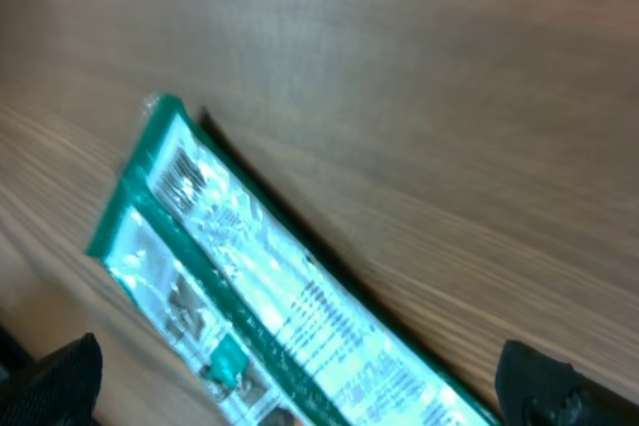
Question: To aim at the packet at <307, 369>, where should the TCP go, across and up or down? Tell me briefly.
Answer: Roughly 0.2 inches right and 3.6 inches down.

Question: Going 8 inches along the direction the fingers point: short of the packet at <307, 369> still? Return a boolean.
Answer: False

